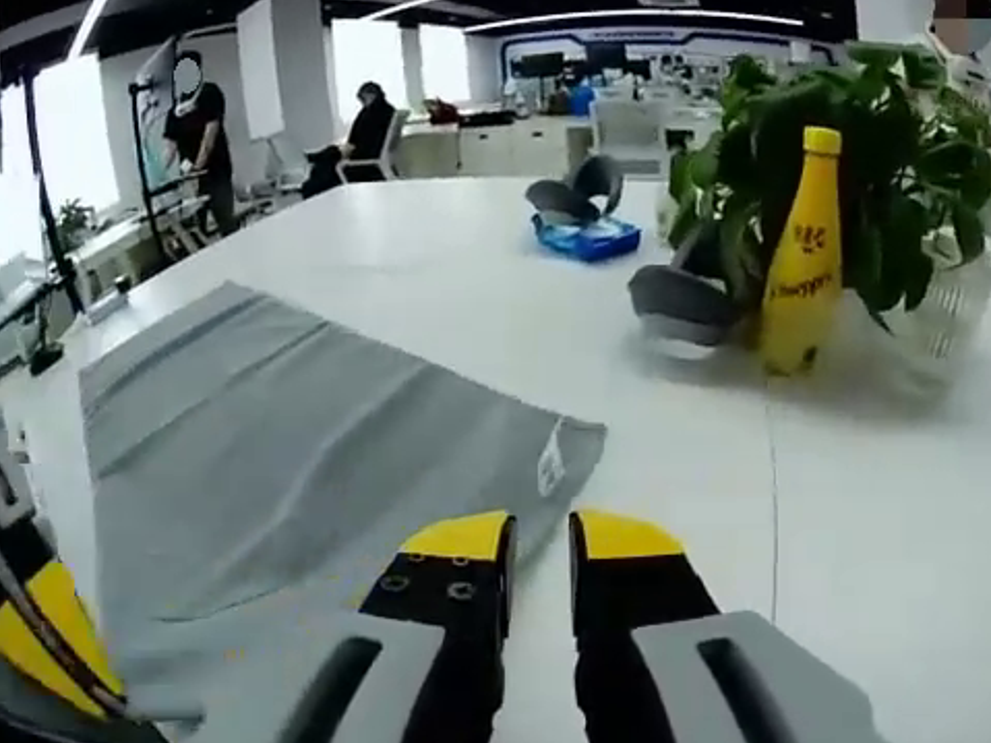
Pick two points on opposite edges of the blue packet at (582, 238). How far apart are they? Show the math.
Real size ≈ 14.6 cm
Endpoints: (537, 236), (639, 242)
Size in pixels = √((639 − 537)² + (242 − 236)²) = 102 px
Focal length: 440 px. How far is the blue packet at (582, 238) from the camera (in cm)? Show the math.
Distance from the camera = focal length × real size / size in pixels = 440 × 14.6 / 102 = 63.0 cm
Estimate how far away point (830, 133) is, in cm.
24.0
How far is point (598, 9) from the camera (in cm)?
515.2
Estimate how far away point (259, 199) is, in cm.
299.9
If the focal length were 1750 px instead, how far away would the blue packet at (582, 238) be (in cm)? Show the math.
Distance from the camera = focal length × real size / size in pixels = 1750 × 14.6 / 102 = 250.5 cm
